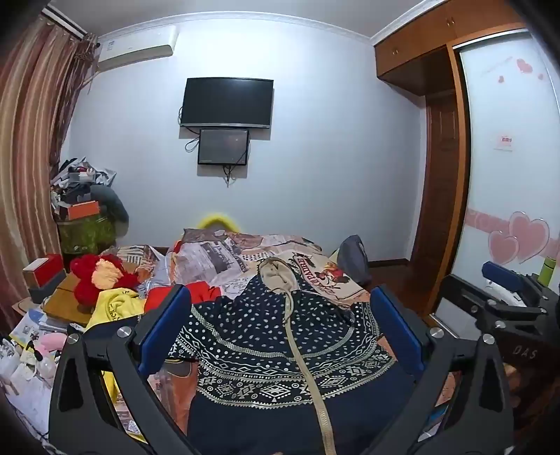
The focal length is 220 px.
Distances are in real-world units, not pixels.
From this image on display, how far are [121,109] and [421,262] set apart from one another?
10.962ft

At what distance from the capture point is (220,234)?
1024mm

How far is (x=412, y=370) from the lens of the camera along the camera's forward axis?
0.215ft

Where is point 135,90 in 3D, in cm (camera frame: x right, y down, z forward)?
(-129.9, -120.0, 129.6)

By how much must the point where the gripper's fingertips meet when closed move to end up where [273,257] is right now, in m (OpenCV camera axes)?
(-0.035, 0.107, 0.823)

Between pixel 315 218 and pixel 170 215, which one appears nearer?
pixel 170 215

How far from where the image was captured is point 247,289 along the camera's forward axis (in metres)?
0.65

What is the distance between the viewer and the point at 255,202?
1.76 m

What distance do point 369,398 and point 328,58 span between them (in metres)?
2.28

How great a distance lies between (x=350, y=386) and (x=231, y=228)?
162.4cm

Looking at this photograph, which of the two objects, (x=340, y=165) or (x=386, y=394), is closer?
(x=386, y=394)

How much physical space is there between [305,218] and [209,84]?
1.42 metres

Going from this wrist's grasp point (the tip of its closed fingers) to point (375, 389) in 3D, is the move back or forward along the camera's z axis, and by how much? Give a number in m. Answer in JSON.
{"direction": "forward", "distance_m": 0.119}

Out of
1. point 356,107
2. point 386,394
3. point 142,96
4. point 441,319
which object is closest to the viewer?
point 386,394

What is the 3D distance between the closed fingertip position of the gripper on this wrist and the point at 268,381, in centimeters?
29.0

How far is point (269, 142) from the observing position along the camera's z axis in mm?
1659

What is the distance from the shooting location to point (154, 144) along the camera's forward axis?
1.48 m

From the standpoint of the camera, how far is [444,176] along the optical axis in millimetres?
1628

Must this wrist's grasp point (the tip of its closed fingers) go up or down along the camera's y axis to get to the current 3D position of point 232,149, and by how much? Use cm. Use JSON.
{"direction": "up", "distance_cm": 62.0}

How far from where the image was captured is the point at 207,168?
1620 millimetres

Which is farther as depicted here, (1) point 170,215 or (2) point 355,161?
(2) point 355,161

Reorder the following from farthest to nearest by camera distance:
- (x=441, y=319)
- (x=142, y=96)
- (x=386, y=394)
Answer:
(x=142, y=96) → (x=441, y=319) → (x=386, y=394)

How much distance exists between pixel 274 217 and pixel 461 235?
1.45 metres

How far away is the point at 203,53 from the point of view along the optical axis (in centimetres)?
133.4

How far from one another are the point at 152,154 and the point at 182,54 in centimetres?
97.1

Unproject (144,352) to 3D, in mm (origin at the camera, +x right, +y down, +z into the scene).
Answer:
(-57, 53, 64)

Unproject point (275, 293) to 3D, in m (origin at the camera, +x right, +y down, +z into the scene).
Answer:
(-0.016, 0.208, 0.631)
